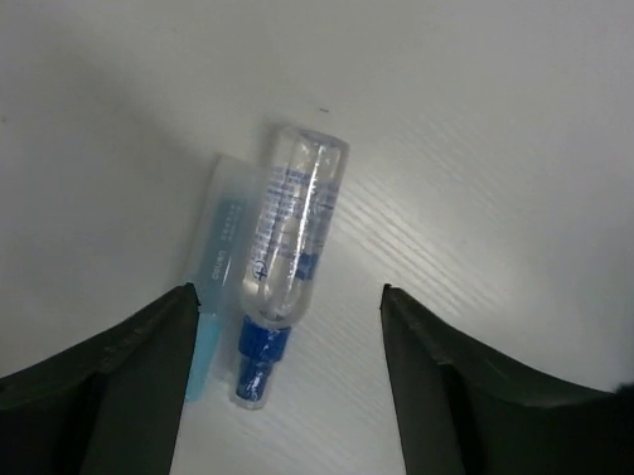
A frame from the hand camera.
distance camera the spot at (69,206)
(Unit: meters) Looks like 0.229 meters.
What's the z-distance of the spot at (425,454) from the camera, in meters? Somewhere near 0.093 meters.
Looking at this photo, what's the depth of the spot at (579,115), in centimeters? The depth is 26.7 centimeters.
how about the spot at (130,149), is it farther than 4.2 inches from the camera Yes.
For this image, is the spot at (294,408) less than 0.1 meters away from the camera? No.
